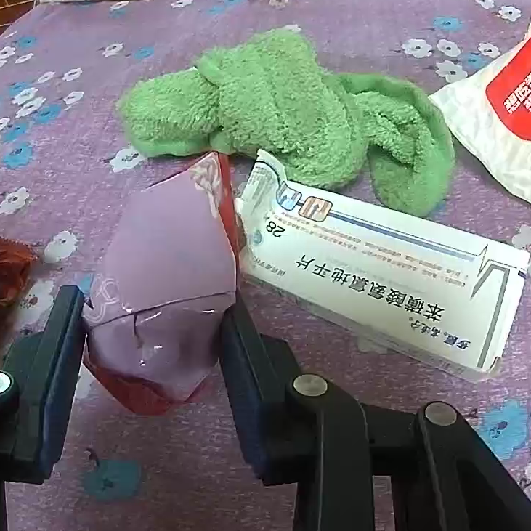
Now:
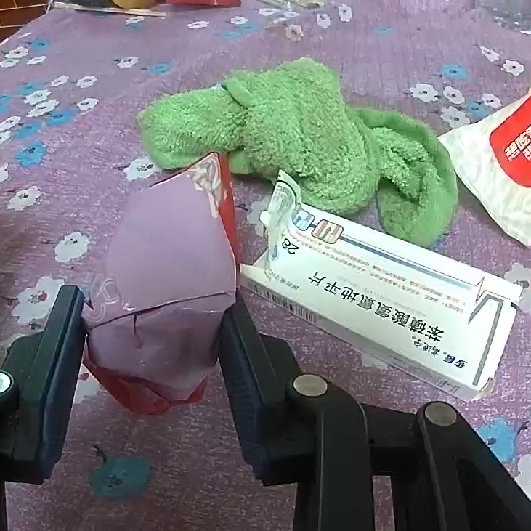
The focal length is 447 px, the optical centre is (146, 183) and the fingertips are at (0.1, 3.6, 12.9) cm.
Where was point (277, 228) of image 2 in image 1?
[258, 211]
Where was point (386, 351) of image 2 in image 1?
[382, 335]
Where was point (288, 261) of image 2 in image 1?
[274, 244]
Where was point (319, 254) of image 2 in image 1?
[307, 235]
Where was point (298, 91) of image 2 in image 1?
[268, 64]
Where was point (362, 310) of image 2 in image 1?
[355, 292]
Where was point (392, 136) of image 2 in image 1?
[379, 100]
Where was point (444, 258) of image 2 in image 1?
[443, 228]
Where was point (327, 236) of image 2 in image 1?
[315, 214]
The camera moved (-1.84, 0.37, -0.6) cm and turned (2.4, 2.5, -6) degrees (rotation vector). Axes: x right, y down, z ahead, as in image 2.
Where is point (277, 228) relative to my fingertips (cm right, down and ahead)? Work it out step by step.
Same point in image 1: (258, 211)
Lens distortion: small
With the camera's turn undone = (258, 211) rotated by (-2.4, -2.5, 6) degrees = (233, 240)
Disparity in x = 233 - 277 = -44 px
Pixels from centre = 233 - 146 = 87 px
Depth = (focal length × move right - pixels from centre × move ahead) / disparity = (447 × (-1.84) - 87 × (-0.6)) / (-44) = (-822.48 - (-52.2)) / (-44) = -770.28 / (-44) = 17.5 cm
Right of the camera ≈ 5.3 cm
Down from the camera ≈ 1.8 cm
Offset = (right, down, depth) - fingertips = (5.3, 1.8, 17.5) - (0.1, 3.6, 12.9) = (5.2, -1.8, 4.6) cm
Would closing now pinch that exact spot? no
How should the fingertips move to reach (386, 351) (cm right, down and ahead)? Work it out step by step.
Same point in image 1: (382, 335)
Lens distortion: too large to triangulate
Depth by eye ≈ 13.2 cm
Right of the camera ≈ 8.4 cm
Down from the camera ≈ 5.9 cm
Offset = (right, down, depth) - fingertips = (8.4, 5.9, 13.2) - (0.1, 3.6, 12.9) = (8.3, 2.3, 0.3) cm
Would closing now pinch that exact spot? no
